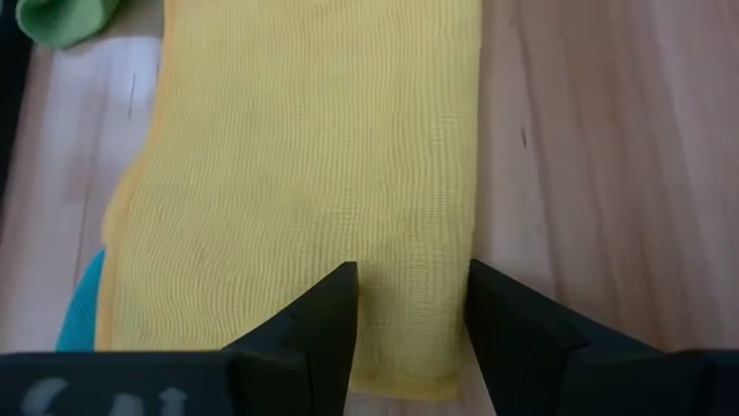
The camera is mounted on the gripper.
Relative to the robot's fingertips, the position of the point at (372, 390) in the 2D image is lower.
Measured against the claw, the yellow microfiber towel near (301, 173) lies left.
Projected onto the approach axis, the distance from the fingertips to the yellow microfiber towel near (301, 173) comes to 1.3 inches.
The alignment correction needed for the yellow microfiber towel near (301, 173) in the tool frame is 1.4 inches left and 0.9 inches up.
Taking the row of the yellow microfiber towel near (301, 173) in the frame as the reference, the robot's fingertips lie below it.
